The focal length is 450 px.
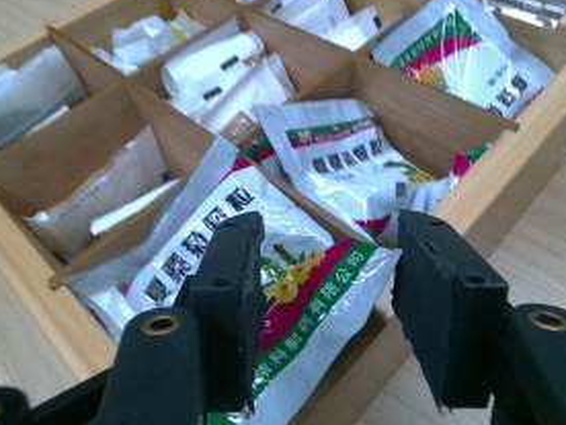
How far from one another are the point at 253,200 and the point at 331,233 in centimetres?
2.8

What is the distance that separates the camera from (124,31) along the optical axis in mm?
244

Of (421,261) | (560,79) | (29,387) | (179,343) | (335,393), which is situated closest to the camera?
(179,343)

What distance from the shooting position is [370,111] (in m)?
0.191

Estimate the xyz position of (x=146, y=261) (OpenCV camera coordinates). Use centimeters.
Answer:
(-4.2, 1.5, 13.9)

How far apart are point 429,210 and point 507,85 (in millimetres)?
84

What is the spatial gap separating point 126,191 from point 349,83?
11.1cm

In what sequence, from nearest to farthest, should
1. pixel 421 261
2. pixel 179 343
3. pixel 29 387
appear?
pixel 179 343, pixel 421 261, pixel 29 387

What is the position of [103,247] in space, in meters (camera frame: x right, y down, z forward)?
(-0.055, 0.011, 0.137)

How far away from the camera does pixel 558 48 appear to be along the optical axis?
188 millimetres

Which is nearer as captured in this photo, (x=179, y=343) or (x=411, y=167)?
(x=179, y=343)

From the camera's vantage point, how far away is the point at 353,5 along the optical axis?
252 millimetres

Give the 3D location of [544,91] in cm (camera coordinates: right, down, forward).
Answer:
(9.4, -4.4, 15.8)

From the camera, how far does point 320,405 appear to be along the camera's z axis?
117mm

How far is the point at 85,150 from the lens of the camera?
192 millimetres

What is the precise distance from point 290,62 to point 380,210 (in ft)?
0.334

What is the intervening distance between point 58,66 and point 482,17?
203 millimetres

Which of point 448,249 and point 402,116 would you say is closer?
point 448,249

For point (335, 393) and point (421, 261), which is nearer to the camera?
point (421, 261)

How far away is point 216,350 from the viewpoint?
71mm

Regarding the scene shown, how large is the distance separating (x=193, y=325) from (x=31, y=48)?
8.42 inches

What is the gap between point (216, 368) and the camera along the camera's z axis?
7.2 cm

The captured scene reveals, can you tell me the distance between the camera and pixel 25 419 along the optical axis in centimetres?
5.4
